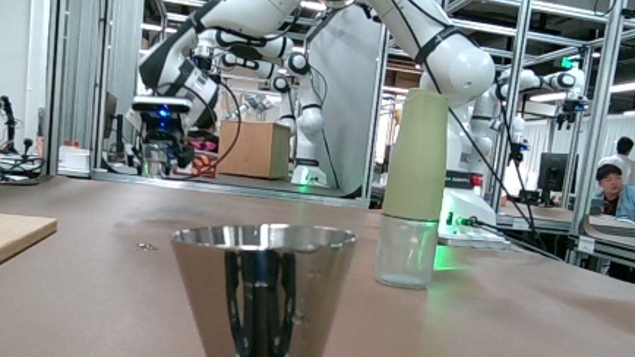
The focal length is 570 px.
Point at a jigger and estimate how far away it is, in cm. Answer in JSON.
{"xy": [261, 281], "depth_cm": 11.8}
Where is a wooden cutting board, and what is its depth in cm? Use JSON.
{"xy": [5, 234], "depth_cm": 64.0}
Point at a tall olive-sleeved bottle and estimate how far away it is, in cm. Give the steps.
Location: (407, 240)
Endpoints: (387, 184), (442, 192)
Size in the image = sqrt((442 - 387)^2 + (192 - 184)^2) = 56 px
True size ≈ 6.6 cm
Depth = focal length * true size / size in the image = 570 * 6.6 / 56 = 67.2 cm
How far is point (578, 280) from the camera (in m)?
0.880
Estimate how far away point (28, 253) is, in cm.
62.8
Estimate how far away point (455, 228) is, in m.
1.180
